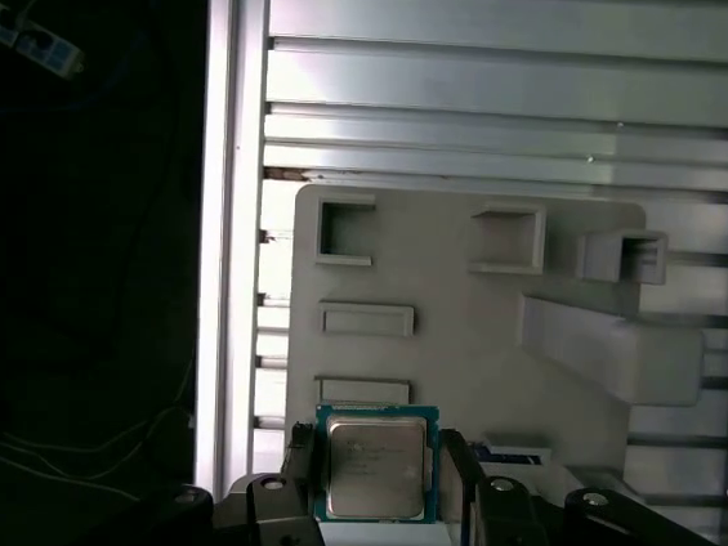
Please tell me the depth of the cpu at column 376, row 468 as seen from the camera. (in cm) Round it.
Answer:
15 cm
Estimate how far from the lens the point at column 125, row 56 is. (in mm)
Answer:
1123 mm
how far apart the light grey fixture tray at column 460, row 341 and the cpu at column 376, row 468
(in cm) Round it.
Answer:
17 cm
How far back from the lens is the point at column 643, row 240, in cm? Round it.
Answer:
29 cm
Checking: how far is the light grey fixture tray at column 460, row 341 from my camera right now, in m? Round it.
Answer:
0.32 m
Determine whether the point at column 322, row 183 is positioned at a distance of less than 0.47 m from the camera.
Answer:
Yes
